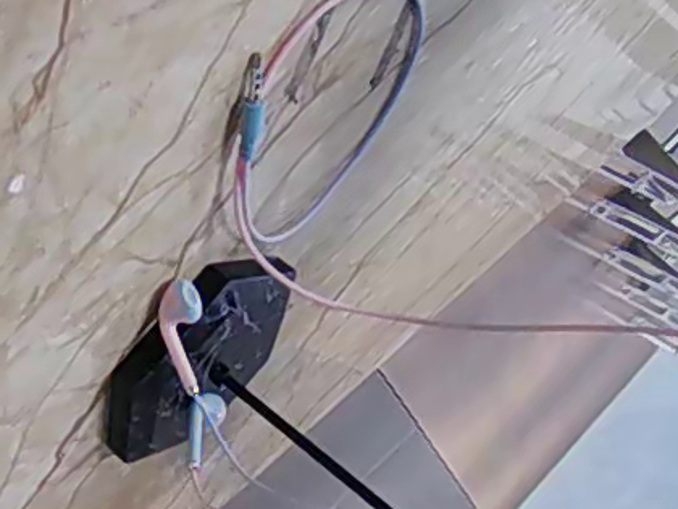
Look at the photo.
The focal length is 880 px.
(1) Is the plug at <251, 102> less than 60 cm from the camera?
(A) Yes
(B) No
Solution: A
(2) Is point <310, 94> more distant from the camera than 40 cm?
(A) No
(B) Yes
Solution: A
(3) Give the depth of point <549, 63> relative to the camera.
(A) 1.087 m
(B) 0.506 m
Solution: B
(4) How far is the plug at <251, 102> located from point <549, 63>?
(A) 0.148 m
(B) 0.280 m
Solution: B
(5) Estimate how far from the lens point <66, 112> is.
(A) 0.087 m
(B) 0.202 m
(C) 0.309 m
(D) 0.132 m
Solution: B
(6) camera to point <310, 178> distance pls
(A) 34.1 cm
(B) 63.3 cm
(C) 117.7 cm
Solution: A
